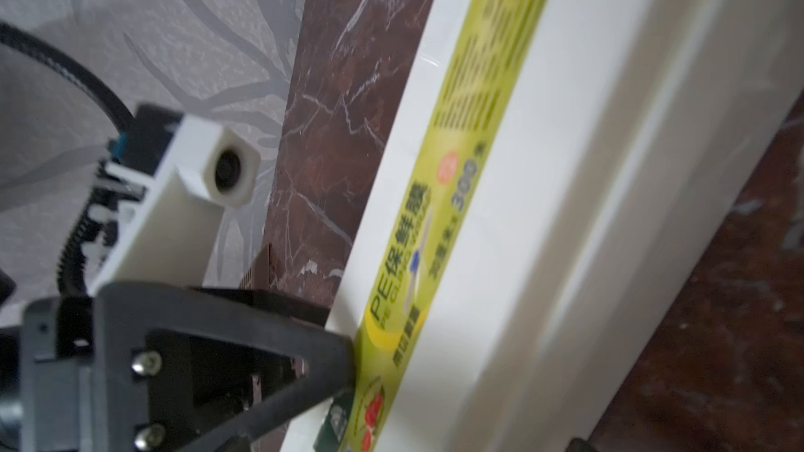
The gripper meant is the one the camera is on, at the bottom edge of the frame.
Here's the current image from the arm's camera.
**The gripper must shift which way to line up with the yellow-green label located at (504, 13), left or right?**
right

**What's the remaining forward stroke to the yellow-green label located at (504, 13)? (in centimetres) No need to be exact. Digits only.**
4

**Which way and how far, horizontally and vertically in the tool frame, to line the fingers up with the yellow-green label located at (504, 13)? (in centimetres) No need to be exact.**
right 3 / up 11

